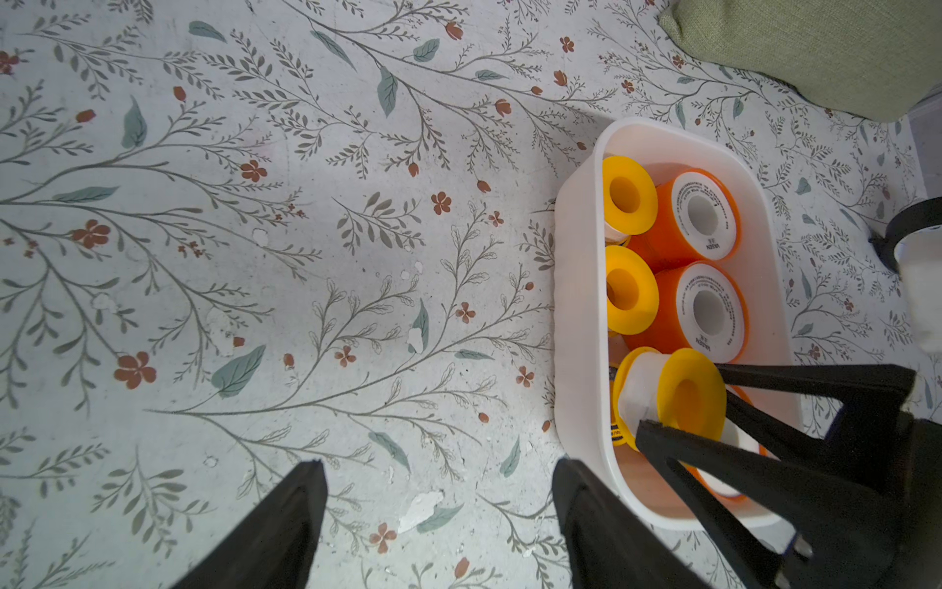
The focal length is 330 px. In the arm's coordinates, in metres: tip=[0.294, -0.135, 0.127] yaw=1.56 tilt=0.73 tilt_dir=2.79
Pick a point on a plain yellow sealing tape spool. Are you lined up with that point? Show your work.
Plain yellow sealing tape spool: pixel (688, 393)
Where the gripper would land if it went straight down: (394, 419)
Offset right in the picture ~ 0.149 m
Offset up in the picture ~ 0.016 m
Picture right, in the arm's axes = (cos(yaw), sin(yaw)) = (cos(1.56), sin(1.56)) = (0.011, 1.000)
Picture up, in the arm's axes = (-sin(yaw), cos(yaw)) = (-1.000, 0.011)
Move = offset right * picture right + offset up * picture up = 0.149 * (0.011, 1.000) + 0.016 * (-1.000, 0.011) = (-0.014, 0.149) m
Goal = tip + move = (0.294, -0.135) + (-0.014, 0.149) = (0.280, 0.014) m
Distance to move = sqrt((-0.014)**2 + 0.149**2) = 0.150 m
Lined up (within 0.02 m)? 0.150 >= 0.02, so no
